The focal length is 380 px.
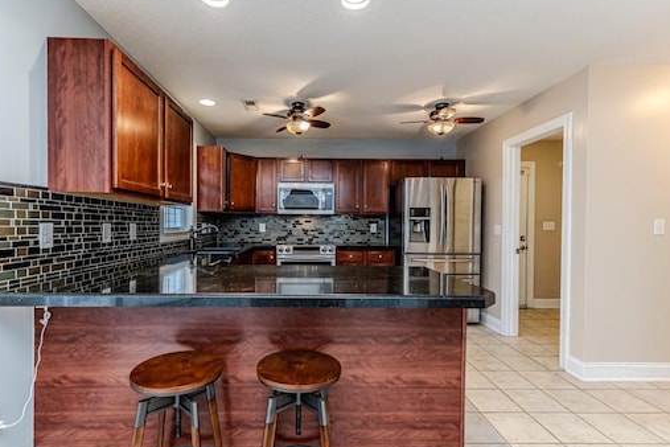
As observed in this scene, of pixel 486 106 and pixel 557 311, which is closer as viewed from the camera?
pixel 486 106

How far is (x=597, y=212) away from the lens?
9.72 feet

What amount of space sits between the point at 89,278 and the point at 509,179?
3.83 metres

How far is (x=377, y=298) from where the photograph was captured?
1.38 meters

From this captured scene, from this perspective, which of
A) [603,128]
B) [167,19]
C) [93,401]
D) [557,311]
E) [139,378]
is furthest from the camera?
[557,311]

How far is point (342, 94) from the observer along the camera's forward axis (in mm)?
3388

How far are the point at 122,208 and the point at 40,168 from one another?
0.84 m

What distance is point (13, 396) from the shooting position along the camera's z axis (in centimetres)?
148

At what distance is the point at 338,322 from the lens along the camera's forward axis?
67.1 inches

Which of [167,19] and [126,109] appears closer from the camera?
[126,109]

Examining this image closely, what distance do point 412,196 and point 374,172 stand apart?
0.79 m

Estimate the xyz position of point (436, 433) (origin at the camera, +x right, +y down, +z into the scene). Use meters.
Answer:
(0.46, 0.96, 1.75)

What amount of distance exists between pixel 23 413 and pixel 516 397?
283cm

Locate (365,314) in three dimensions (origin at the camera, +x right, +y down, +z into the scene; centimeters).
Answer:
(13, 41, 171)

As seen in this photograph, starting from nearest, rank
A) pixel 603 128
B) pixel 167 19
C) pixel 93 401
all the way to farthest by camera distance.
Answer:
pixel 93 401
pixel 167 19
pixel 603 128

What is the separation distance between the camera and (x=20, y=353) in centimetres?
151

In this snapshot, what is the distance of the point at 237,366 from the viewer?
168 cm

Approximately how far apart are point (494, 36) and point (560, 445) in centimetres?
236

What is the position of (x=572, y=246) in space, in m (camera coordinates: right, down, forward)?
(1.84, 0.18, 3.10)

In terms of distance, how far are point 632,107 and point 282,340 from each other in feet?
10.0

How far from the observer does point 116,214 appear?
2.40m

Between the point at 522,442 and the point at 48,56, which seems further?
the point at 522,442

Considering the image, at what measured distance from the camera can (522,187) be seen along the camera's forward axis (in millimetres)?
5461
